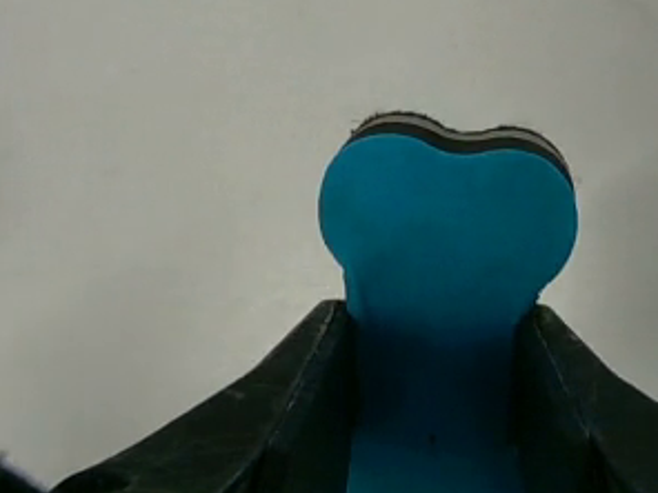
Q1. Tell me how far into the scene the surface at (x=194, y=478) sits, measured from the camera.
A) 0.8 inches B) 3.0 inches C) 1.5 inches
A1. B) 3.0 inches

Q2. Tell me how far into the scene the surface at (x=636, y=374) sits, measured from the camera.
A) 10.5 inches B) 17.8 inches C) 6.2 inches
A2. A) 10.5 inches

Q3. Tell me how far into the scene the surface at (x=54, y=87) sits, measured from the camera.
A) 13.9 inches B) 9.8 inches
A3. A) 13.9 inches

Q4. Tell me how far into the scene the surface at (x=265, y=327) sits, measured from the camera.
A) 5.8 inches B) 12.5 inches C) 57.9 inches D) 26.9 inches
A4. B) 12.5 inches

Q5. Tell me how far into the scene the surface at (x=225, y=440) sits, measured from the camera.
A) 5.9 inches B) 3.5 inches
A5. B) 3.5 inches

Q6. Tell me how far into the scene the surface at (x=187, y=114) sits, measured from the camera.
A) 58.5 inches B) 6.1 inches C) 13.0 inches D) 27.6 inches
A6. C) 13.0 inches

